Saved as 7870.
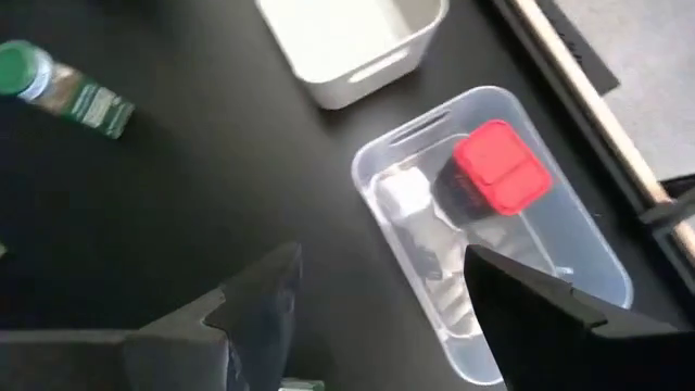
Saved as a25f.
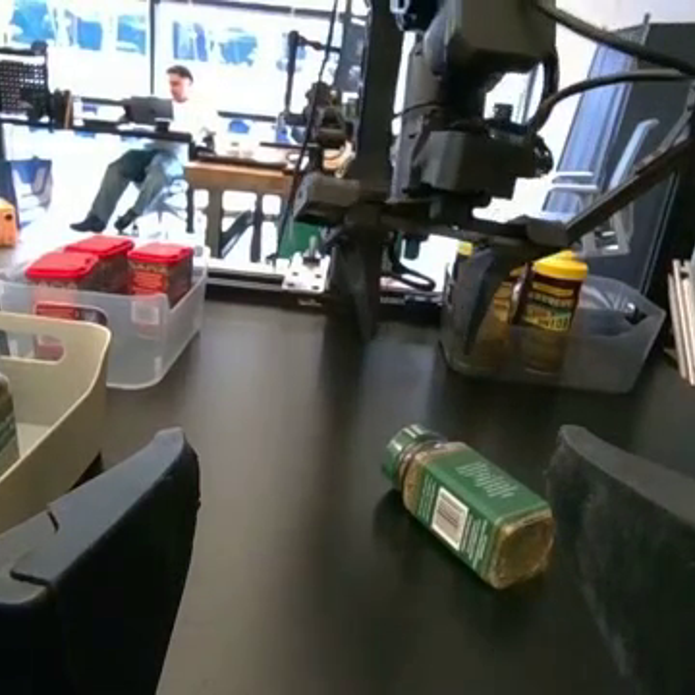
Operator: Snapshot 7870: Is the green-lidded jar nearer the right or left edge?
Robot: Left
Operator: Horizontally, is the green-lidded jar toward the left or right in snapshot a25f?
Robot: Right
